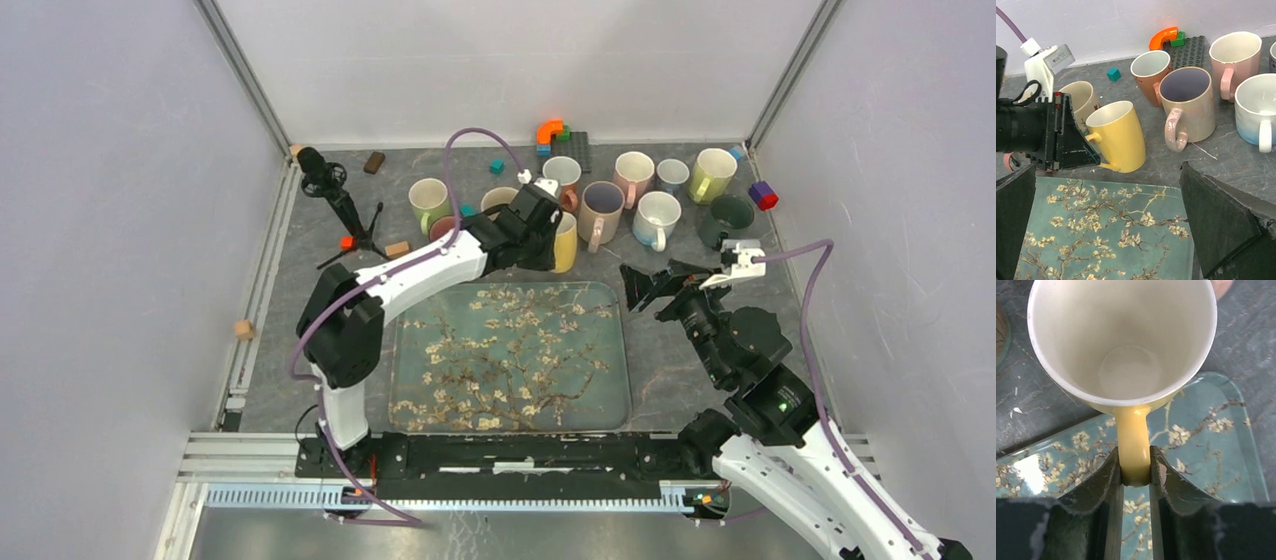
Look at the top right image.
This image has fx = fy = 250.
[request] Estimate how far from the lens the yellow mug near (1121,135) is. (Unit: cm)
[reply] It's roughly 37.3 centimeters from the lens.
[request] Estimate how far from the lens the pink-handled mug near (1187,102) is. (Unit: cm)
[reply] It's roughly 39.2 centimeters from the lens.
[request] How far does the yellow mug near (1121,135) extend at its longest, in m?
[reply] close to 0.115 meters
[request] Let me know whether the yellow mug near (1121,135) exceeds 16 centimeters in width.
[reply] no
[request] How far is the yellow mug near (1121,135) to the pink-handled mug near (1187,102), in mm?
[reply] Roughly 118 millimeters.
